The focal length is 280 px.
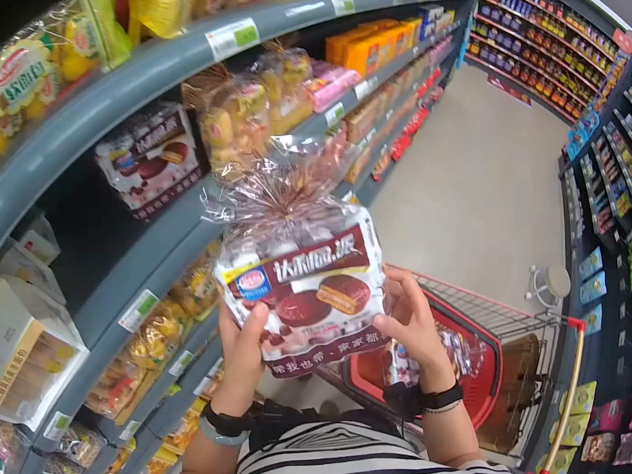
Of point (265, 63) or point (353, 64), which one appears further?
point (353, 64)

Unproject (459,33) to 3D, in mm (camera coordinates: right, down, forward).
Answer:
(1131, -1609, 1595)

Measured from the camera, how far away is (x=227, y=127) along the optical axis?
417 millimetres

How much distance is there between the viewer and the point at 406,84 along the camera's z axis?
3.726ft

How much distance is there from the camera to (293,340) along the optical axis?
11.42 inches

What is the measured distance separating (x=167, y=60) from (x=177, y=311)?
46.4cm

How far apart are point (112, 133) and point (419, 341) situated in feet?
1.66

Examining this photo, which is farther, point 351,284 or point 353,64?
point 353,64

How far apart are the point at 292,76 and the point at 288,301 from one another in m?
0.43

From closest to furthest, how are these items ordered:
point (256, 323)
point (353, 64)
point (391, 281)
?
point (256, 323) < point (391, 281) < point (353, 64)

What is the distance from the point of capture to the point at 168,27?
221 mm

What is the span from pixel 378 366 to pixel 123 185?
703mm

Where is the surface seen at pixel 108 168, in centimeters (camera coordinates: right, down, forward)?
(-31.4, -10.2, 33.5)

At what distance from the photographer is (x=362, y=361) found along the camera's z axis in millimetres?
721

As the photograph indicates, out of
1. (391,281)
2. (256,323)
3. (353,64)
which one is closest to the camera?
(256,323)

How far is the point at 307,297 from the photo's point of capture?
0.28 metres

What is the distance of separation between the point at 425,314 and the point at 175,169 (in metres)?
0.45

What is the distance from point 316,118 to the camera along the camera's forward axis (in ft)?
2.02

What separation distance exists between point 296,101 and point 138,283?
46.5 cm

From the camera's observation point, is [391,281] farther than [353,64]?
No

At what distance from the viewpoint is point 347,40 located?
0.65m

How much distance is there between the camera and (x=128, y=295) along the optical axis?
0.38 meters

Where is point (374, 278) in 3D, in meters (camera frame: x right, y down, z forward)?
(0.060, 0.043, 0.286)
